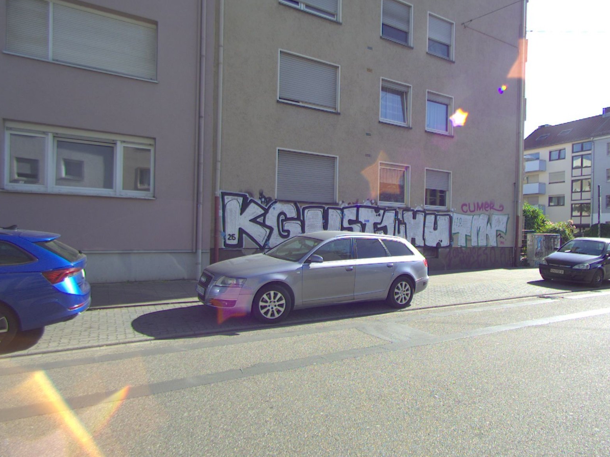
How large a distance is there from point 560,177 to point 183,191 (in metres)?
49.8

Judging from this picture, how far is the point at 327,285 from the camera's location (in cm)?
690

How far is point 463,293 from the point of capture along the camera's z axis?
9162mm

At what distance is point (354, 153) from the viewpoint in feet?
41.0

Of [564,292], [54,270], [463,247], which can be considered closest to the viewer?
[54,270]

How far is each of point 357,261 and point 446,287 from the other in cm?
402

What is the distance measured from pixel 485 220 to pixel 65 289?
1469 centimetres

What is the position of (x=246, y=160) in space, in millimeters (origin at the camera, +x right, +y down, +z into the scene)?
(-1607, -1811, 10796)

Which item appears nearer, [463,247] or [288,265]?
[288,265]

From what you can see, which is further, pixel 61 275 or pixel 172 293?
pixel 172 293

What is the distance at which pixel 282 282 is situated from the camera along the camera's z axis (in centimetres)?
673

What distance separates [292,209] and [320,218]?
968 mm

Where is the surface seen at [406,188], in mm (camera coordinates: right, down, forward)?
(3601, -1356, 13534)

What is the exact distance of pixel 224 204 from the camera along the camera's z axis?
10.6 meters

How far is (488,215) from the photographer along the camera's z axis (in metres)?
15.6

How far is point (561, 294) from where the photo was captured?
367 inches

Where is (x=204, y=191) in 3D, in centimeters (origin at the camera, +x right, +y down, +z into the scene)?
(-260, -92, 1025)

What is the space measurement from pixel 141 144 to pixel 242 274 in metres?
5.35

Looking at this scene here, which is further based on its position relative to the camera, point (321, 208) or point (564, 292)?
point (321, 208)

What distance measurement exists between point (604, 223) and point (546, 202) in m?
10.8

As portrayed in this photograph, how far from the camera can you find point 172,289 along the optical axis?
8551mm

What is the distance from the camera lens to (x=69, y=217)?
893 cm

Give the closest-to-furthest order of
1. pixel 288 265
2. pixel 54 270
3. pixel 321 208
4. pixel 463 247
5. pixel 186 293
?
1. pixel 54 270
2. pixel 288 265
3. pixel 186 293
4. pixel 321 208
5. pixel 463 247
